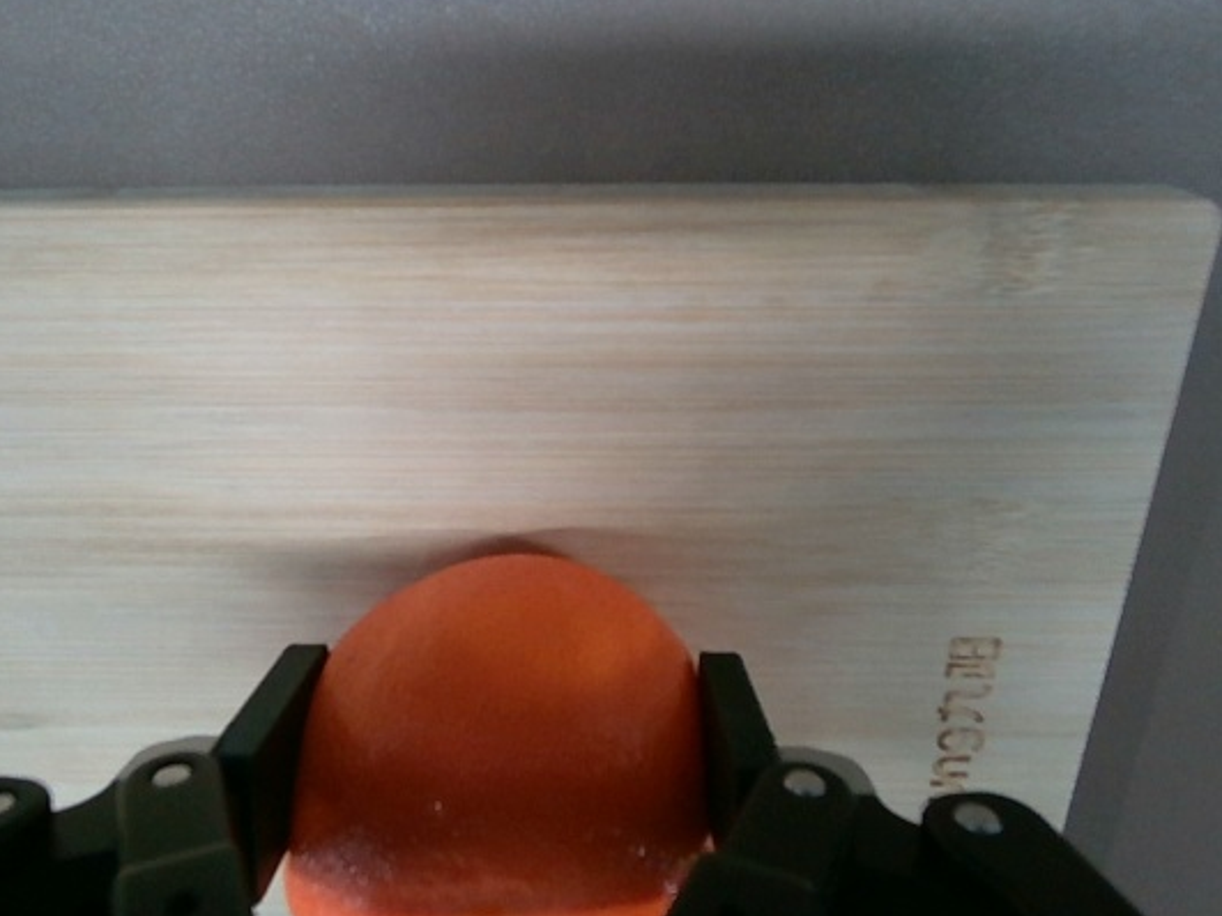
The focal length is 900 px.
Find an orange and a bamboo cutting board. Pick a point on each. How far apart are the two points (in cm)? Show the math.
Orange: pixel (502, 769), depth ≈ 12.2 cm
Bamboo cutting board: pixel (143, 436), depth ≈ 16.0 cm
Difference in the image plane ≈ 8.0 cm
Depth difference = 16.0 − 12.2 = 3.8 cm
Distance = √(difference in the image plane² + depth difference²) = √(8.0² + 3.8²) = 8.9 cm
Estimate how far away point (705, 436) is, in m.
0.158
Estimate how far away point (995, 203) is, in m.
0.143
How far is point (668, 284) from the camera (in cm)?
14.9
